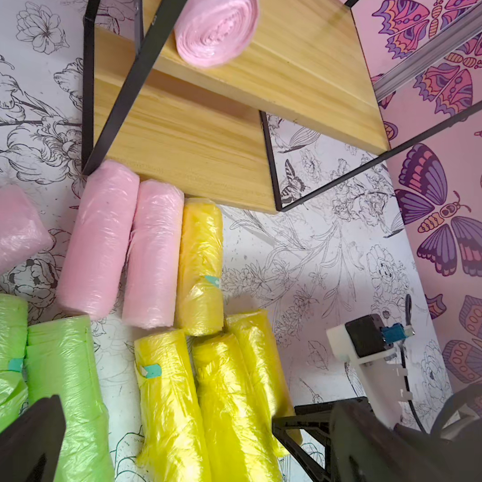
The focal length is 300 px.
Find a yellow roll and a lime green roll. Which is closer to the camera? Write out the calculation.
Yellow roll: at (174, 456), depth ≈ 25.7 cm
Lime green roll: at (59, 352), depth ≈ 23.0 cm
Comparison: 23.0 < 25.7
Closer: lime green roll
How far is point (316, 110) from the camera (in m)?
0.275
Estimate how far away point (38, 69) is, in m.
0.336
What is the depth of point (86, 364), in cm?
23.7
